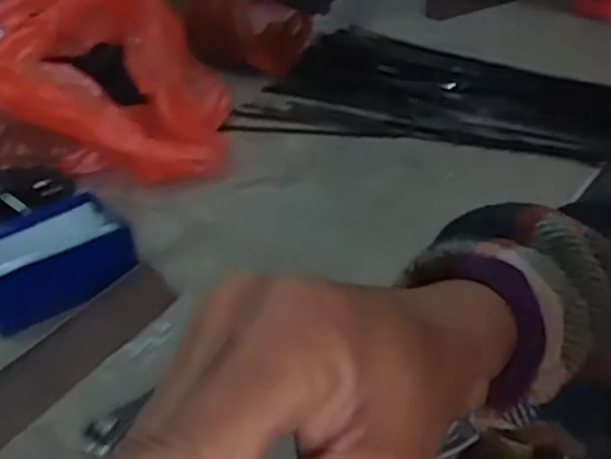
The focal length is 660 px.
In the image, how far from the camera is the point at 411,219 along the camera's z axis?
56.9cm

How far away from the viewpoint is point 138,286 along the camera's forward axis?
0.474 metres

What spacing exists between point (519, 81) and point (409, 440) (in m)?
0.710

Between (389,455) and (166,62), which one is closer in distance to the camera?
(389,455)

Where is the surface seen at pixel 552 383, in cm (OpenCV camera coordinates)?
(8.8, 5.5, 23.4)

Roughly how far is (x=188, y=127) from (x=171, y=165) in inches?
2.19

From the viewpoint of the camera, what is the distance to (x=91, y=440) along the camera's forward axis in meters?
0.355

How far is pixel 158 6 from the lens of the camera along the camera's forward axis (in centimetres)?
77.6

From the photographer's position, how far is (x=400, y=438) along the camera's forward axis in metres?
0.147

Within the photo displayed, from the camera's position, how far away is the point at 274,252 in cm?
52.5

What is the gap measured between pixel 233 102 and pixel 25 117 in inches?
10.33

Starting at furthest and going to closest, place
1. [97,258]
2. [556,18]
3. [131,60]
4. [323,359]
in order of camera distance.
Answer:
[556,18] > [131,60] > [97,258] > [323,359]

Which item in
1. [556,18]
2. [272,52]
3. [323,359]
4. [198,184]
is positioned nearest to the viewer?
[323,359]

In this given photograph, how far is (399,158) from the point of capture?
691 mm

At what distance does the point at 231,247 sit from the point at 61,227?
132 mm

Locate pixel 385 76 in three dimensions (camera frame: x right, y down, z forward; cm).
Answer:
(10.1, -19.3, 83.2)

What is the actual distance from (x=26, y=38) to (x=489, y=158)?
0.541m

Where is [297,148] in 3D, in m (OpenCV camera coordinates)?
(-0.009, -0.090, 0.730)

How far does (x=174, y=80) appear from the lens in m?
0.716

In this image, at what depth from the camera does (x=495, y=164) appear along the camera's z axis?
25.02 inches

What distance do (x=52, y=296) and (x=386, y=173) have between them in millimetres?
356

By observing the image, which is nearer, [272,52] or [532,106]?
[532,106]

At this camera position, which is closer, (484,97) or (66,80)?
(66,80)
